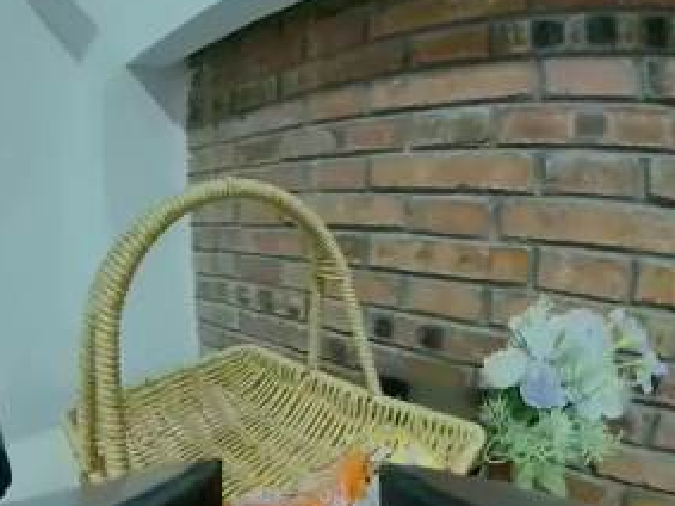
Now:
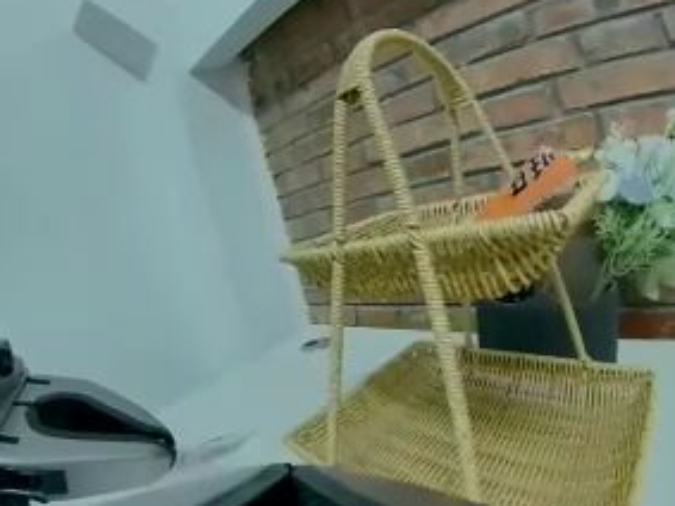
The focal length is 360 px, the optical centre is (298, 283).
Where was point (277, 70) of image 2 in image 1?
[220, 87]
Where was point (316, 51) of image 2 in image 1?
[262, 80]
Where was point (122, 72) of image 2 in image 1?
[60, 47]
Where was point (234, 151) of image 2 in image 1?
[155, 164]
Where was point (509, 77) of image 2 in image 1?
[452, 179]
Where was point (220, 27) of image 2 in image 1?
[164, 28]
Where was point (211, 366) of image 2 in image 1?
hidden
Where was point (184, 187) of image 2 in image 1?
[89, 192]
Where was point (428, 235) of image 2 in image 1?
out of view
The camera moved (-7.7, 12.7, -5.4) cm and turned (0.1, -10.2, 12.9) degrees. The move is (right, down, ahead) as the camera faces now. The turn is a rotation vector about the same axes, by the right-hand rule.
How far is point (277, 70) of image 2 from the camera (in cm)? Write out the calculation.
Match in image 1: (220, 87)
Lens distortion: too large to triangulate
Depth ≈ 78.5 cm
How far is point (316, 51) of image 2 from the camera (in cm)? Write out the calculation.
Match in image 1: (262, 80)
Lens distortion: too large to triangulate
Depth ≈ 69.5 cm
